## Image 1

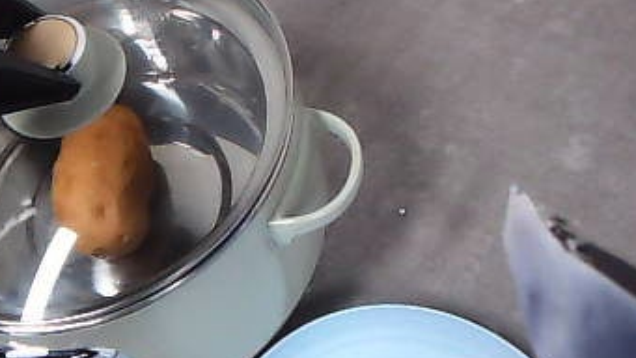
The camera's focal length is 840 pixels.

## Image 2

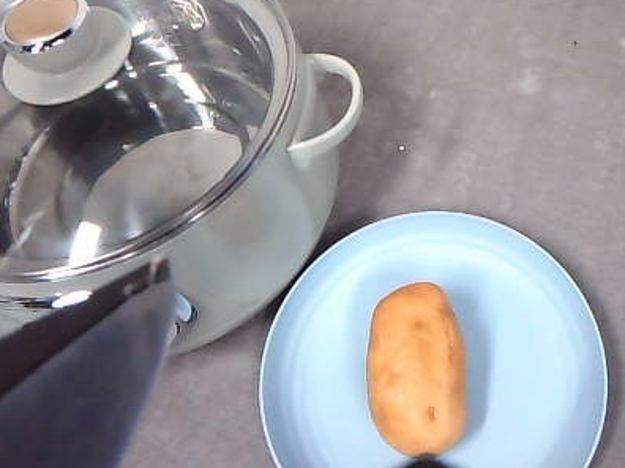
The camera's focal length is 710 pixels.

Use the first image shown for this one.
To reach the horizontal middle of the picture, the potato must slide right.
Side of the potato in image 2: right.
